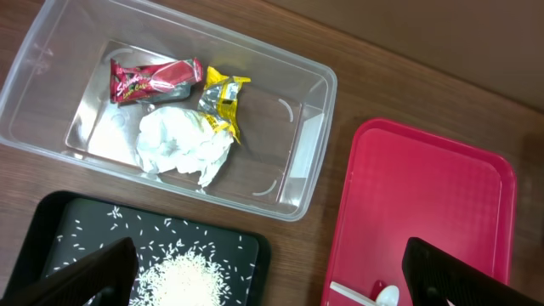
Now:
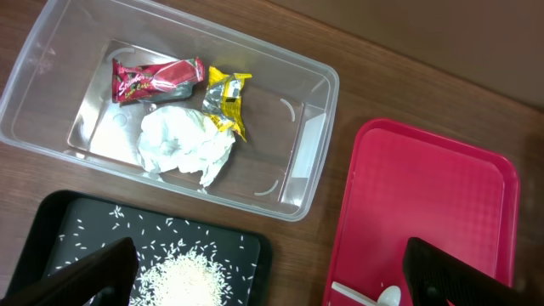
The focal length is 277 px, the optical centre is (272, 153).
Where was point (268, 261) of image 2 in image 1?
[266, 261]
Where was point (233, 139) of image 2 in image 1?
[231, 140]
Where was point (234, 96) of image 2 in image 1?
[231, 98]
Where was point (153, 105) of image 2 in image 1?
[151, 106]
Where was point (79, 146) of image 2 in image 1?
[77, 147]
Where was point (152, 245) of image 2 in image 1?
[150, 245]
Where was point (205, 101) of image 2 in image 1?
[201, 101]
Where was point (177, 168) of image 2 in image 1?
[175, 169]
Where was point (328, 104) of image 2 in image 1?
[326, 104]
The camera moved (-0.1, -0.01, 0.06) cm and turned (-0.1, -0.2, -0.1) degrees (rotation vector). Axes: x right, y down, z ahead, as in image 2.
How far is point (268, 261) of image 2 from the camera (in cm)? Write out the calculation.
Match in image 1: (266, 261)
Lens distortion: small
Corrected for the turn = (266, 261) rotated by (0.1, 0.2, 0.1) degrees = (267, 260)
Disparity in x = 267 - 268 = -1 px, too small to triangulate
Estimated depth ~ 37.5 cm
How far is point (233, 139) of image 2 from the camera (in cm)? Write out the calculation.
Match in image 1: (231, 140)
Lens distortion: small
Corrected for the turn = (231, 140) rotated by (0.1, 0.2, 0.1) degrees = (232, 139)
Disparity in x = 232 - 233 = -1 px, too small to triangulate
Estimated depth ~ 35.9 cm
